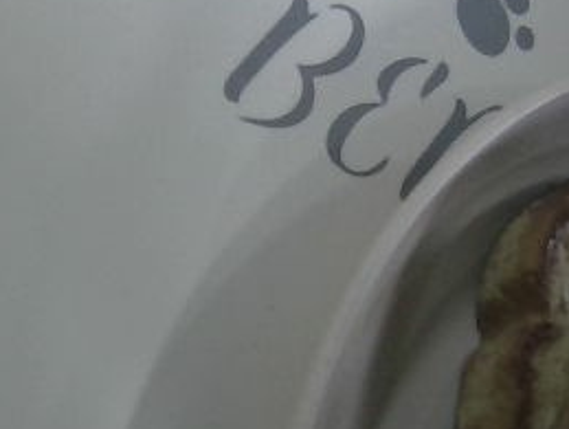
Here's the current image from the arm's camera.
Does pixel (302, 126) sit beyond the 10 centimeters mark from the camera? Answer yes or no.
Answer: Yes
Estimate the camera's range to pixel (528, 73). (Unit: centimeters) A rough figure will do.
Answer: 22 centimeters
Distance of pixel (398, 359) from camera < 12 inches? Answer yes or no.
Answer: Yes
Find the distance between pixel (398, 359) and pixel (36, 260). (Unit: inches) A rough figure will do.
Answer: 3 inches
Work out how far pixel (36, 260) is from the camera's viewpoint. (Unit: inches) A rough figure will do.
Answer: 7 inches
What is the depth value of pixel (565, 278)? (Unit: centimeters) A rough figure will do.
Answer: 18 centimeters
